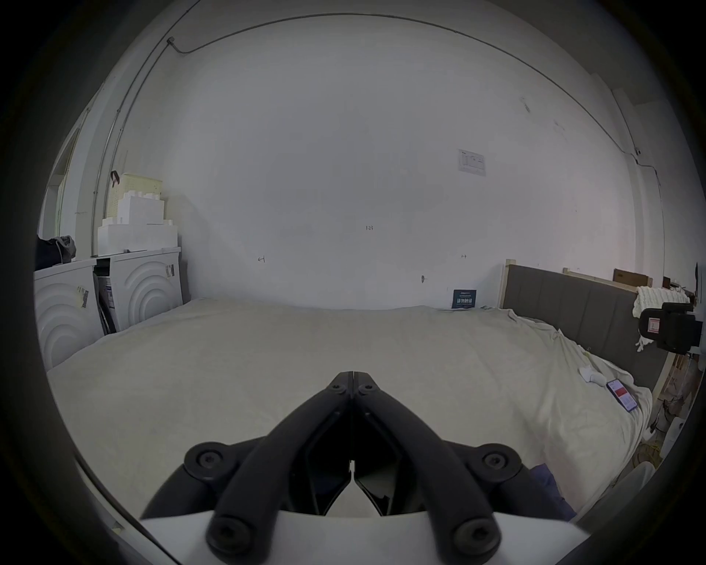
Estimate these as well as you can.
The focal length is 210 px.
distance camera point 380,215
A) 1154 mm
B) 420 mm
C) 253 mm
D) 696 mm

A

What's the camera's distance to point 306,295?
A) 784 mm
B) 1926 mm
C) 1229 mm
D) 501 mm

C

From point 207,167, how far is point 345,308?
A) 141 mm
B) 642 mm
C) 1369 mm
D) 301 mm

C

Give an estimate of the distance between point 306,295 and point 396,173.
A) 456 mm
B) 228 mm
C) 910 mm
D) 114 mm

C

